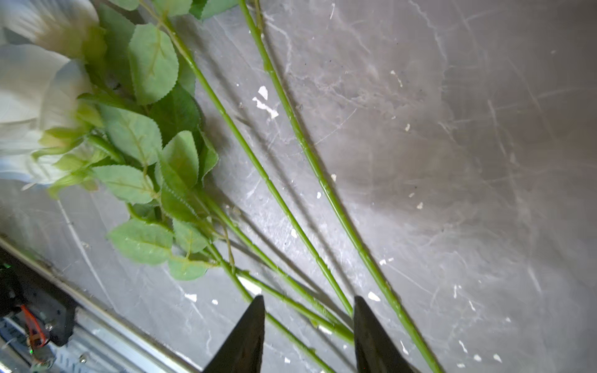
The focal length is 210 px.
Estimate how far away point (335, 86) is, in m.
0.150
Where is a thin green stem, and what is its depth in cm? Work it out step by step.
Pixel: (210, 202)
Endpoints: (197, 192), (335, 324)
Size in the image = √((335 - 197)² + (324 - 192)²) = 191 px
Physical size ≈ 15.6 cm
Depth = focal length × physical size / size in the image = 210 × 15.6 / 191 = 17.2 cm
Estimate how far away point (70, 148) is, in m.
0.146
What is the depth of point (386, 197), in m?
0.154
